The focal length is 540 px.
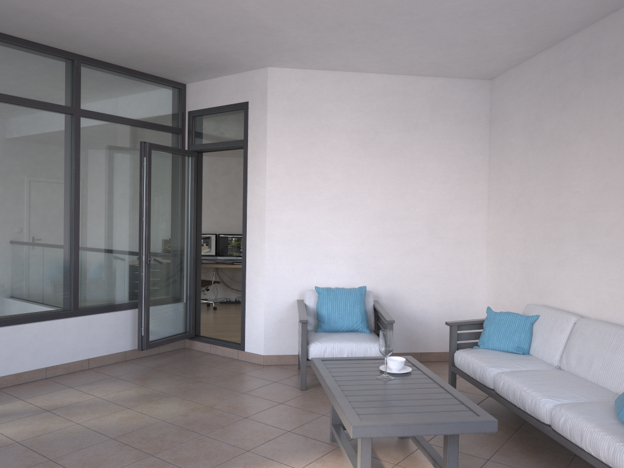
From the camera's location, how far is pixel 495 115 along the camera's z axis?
5.46 meters

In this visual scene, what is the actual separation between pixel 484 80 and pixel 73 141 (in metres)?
4.06

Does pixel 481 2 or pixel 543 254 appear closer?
pixel 481 2

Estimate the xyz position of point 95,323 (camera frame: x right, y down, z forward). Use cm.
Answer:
(-204, 85, 508)

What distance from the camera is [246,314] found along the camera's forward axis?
5409 mm

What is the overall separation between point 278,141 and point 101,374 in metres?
2.70

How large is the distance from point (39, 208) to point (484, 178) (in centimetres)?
426

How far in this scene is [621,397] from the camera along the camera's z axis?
111 inches

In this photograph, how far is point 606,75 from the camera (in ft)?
12.6

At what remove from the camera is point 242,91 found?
5.43 metres

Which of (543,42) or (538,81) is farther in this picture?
(538,81)

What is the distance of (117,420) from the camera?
3.77 meters

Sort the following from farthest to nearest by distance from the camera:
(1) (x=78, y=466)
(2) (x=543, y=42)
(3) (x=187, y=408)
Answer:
(2) (x=543, y=42) → (3) (x=187, y=408) → (1) (x=78, y=466)

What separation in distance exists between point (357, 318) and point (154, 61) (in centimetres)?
306

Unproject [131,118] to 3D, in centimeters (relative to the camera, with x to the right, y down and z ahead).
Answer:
(-181, -116, 541)

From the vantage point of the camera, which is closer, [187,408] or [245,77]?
[187,408]

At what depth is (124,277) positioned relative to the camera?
539cm

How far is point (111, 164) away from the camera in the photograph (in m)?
5.25

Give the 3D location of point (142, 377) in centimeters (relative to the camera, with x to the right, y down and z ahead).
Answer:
(-150, 128, 480)

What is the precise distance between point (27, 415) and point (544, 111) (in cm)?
468

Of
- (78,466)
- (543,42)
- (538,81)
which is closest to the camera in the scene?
(78,466)

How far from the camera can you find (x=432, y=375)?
331 centimetres

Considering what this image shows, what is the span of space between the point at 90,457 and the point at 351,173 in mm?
3371
